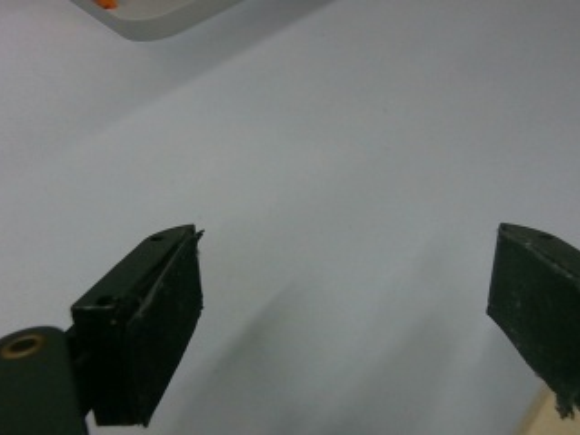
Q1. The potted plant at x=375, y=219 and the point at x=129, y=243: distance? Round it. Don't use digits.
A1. No potted plant visible

Q2. Tell me how far into the scene the point at x=405, y=241 sits, measured from the camera. Round it. Don't use digits.
A2. Fourteen centimetres

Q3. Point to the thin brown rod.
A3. Not in frame

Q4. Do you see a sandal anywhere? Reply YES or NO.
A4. NO

Q5. Depth of the point at x=58, y=109 from the viewer? Round it. Don't use digits.
A5. Twenty centimetres

